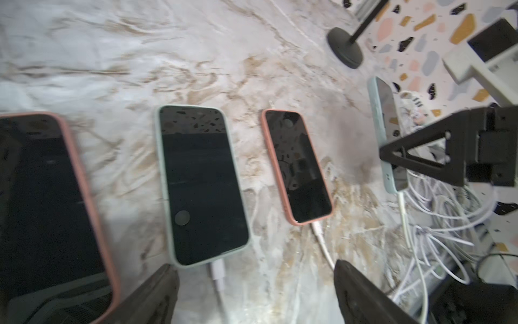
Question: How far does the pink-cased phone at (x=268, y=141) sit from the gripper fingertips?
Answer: ~6.4 inches

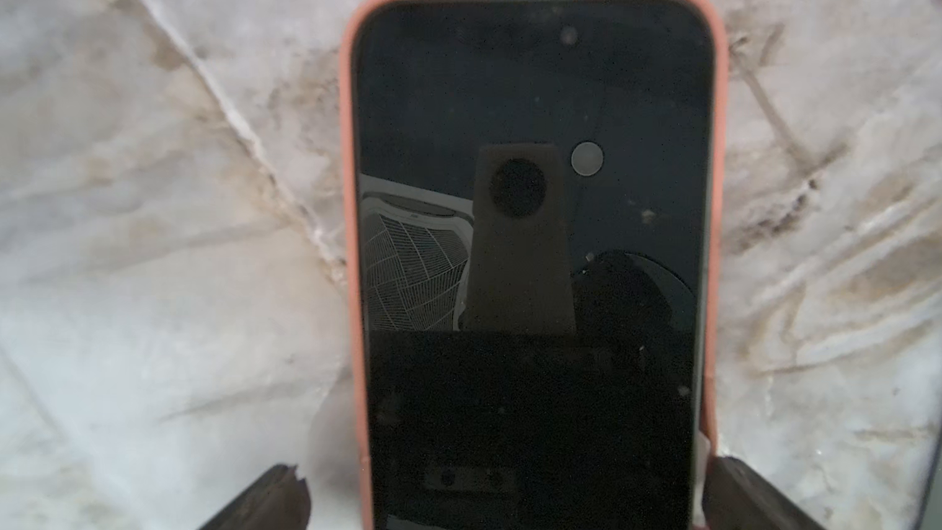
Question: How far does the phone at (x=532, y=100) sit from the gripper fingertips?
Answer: ~3.1 inches

